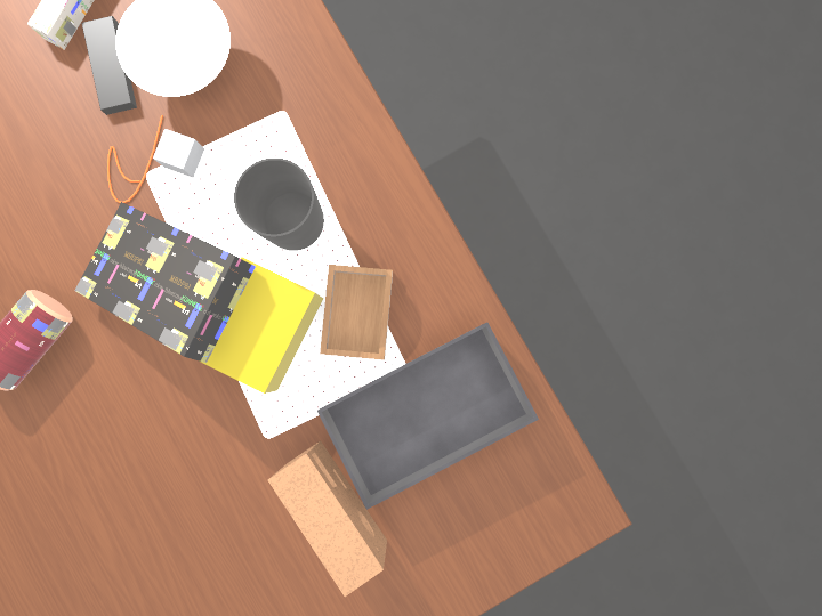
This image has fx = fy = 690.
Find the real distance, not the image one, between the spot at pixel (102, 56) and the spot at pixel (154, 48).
7.4 cm.

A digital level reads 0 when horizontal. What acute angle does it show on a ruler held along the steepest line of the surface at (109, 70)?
0 degrees.

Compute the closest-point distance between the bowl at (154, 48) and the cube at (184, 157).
4.3 cm.

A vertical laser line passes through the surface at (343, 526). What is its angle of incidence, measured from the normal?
0 degrees.

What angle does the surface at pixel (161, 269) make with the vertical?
64 degrees.

